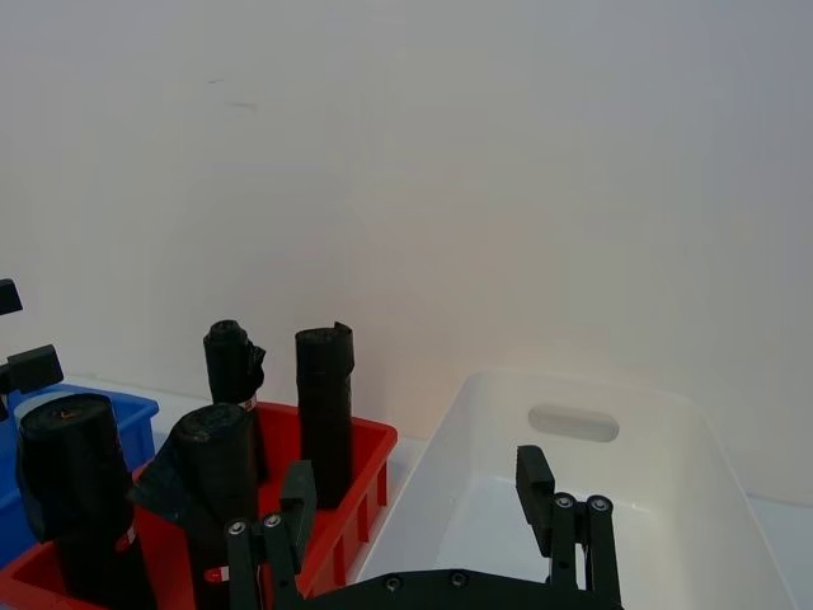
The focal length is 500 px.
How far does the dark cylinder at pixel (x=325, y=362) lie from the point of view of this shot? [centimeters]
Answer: 40.6 cm.
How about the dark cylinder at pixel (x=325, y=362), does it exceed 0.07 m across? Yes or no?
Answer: No.
